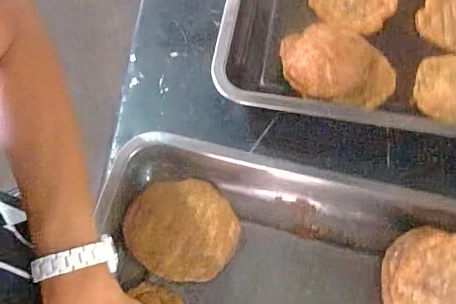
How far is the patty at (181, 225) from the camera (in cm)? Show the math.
Edges: (122, 230), (241, 230)
Actual span: about 11.6 cm
Apparent span = 241 - 122 = 119 px
Focal length: about 430 px
Distance = focal length * actual span / apparent span = 430 * 11.6 / 119 = 41.9 cm
